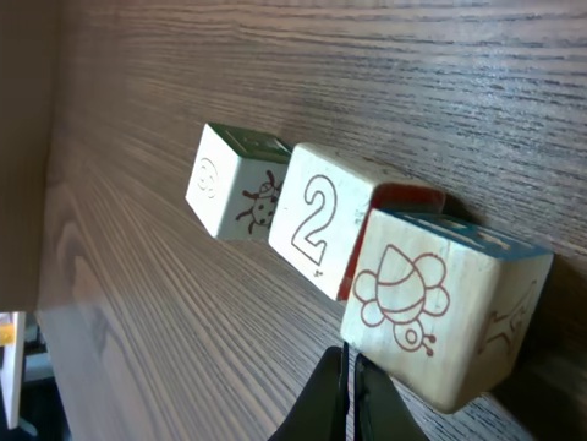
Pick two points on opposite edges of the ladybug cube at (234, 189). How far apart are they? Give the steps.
Actual size: about 4.0 cm
Edges: (222, 238), (249, 130)
Size in the image = sqrt((249 - 222)^2 + (238 - 130)^2) = 111 px
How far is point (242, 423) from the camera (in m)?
0.173
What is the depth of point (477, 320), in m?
0.067
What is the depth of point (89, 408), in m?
0.358
